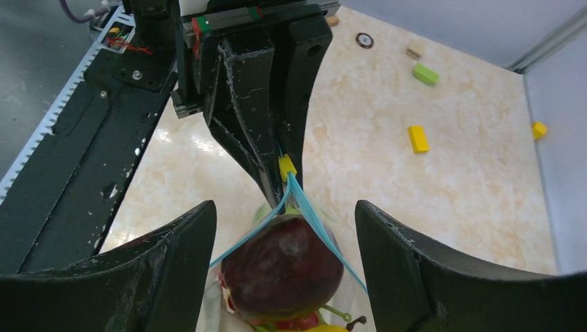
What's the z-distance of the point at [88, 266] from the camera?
2.8 inches
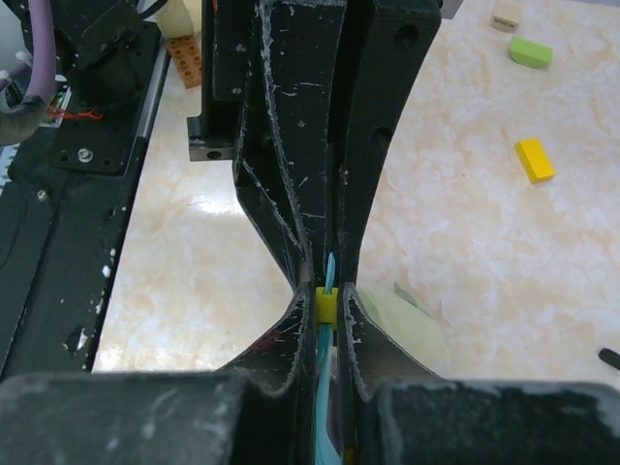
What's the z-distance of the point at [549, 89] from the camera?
19.8 inches
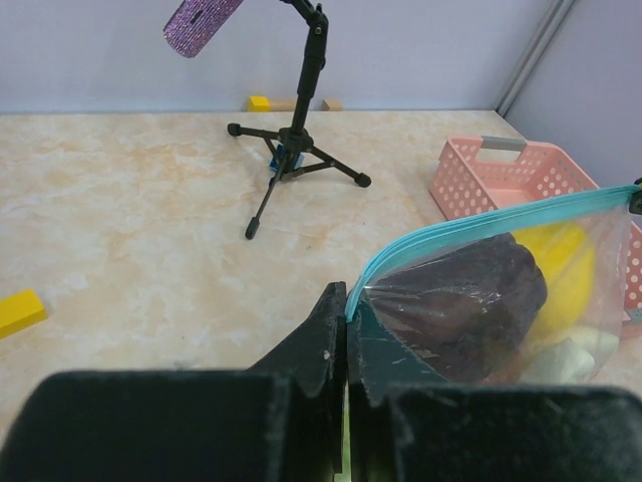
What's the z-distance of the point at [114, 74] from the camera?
21.9 inches
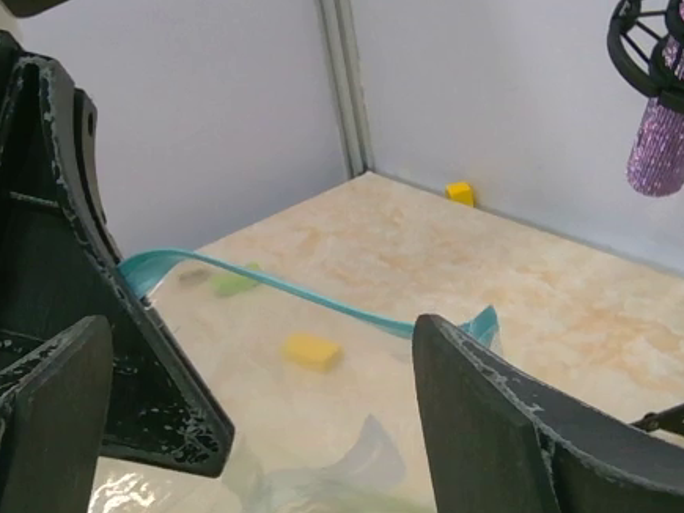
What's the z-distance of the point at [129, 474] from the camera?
19.3 inches
